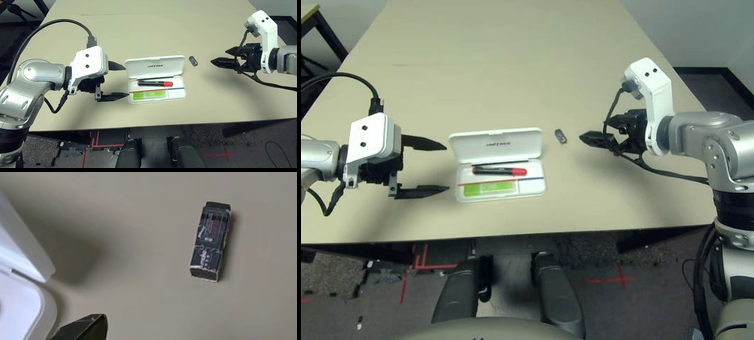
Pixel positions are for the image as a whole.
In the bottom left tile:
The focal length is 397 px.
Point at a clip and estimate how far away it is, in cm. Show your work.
Pixel: (211, 241)
Edge pixels: (203, 278), (218, 203)
Apparent size = sqrt((218 - 203)**2 + (278 - 203)**2) = 76 px
Actual size ~ 4.5 cm
Depth = focal length * actual size / apparent size = 397 * 4.5 / 76 = 23.5 cm
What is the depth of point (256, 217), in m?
0.233
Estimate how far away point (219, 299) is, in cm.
22.4
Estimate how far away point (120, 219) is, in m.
0.244
